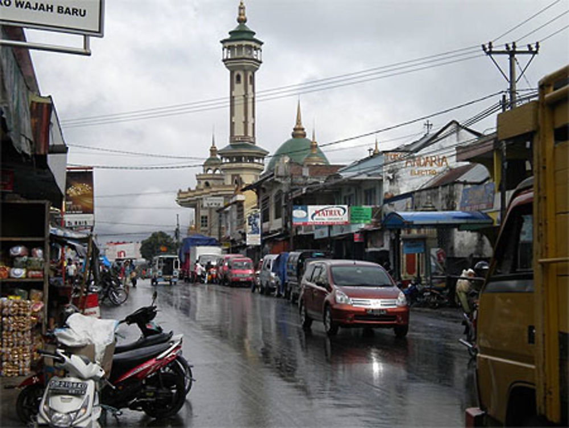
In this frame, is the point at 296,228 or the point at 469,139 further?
the point at 296,228

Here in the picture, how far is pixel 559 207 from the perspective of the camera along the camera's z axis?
495 centimetres

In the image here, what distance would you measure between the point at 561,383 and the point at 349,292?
12545mm

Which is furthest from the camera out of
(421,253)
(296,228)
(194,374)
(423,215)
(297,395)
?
(296,228)

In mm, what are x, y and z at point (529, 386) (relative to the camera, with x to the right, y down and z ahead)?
(1637, 1149, 5293)

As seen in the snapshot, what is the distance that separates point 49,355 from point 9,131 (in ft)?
11.2

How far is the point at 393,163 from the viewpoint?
146 ft

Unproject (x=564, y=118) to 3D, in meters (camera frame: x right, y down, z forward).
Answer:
(1.75, -0.60, 4.97)

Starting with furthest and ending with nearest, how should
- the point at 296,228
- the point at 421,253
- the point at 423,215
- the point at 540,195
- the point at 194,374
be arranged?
the point at 296,228 > the point at 421,253 > the point at 423,215 > the point at 194,374 > the point at 540,195

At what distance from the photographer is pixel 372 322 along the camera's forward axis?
1689 centimetres

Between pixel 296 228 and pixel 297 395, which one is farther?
pixel 296 228

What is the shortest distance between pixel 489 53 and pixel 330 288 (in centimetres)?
1500

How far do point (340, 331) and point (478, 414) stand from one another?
13.1 m

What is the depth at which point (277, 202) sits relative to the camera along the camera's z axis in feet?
231

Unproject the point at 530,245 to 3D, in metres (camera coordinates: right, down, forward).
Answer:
(1.76, 0.22, 5.66)

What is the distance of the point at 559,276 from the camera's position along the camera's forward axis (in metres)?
4.87

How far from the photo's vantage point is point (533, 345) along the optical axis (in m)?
5.27

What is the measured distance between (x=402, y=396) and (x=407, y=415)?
124cm

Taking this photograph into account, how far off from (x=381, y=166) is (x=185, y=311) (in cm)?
2065

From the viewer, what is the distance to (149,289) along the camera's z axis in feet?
168

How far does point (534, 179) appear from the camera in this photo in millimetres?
5195

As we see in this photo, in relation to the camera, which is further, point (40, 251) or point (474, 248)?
point (474, 248)

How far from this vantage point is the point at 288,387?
10883 mm
